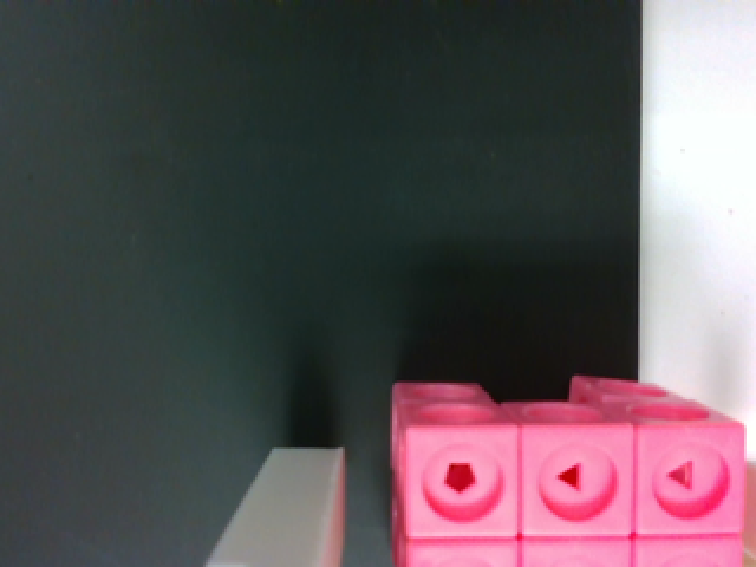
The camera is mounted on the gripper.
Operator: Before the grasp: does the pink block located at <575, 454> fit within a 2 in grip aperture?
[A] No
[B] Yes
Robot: B
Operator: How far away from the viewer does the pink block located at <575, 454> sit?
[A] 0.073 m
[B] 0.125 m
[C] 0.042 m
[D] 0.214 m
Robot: B
